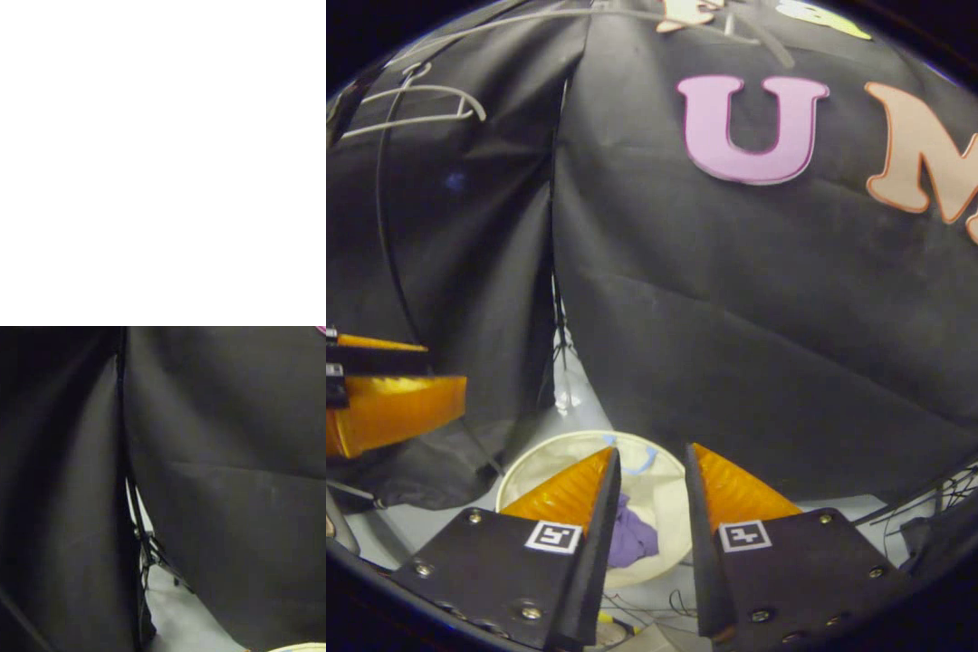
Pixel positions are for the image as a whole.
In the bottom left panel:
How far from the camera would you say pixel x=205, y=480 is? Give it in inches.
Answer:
25.8
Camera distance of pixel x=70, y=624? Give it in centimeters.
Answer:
72.9
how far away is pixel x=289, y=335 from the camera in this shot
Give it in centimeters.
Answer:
46.4
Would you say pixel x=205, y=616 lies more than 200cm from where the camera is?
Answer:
nope
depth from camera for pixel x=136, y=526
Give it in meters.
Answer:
0.886
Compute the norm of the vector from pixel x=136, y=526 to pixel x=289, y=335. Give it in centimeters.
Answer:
63.2
